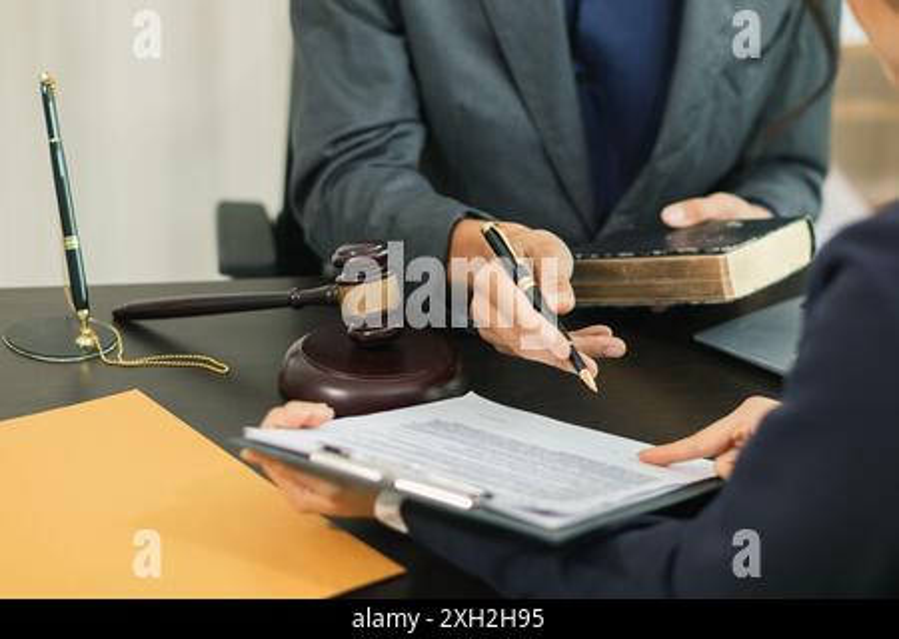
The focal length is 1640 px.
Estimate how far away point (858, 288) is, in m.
0.830
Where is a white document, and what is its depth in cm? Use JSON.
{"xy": [498, 458], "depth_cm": 101.4}
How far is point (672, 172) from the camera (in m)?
1.556
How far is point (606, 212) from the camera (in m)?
1.608
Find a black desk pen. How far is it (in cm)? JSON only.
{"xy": [66, 212], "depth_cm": 128.5}
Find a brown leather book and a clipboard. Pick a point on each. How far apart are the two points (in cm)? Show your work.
Brown leather book: pixel (692, 262), depth ~ 126.6 cm
Clipboard: pixel (468, 494), depth ~ 91.6 cm
Offset in the image plane ~ 22.7 cm
Depth offset = 126.6 - 91.6 = 35.0 cm
Total distance = sqrt(offset in the image plane**2 + depth offset**2) = sqrt(22.7**2 + 35.0**2) = 41.7 cm
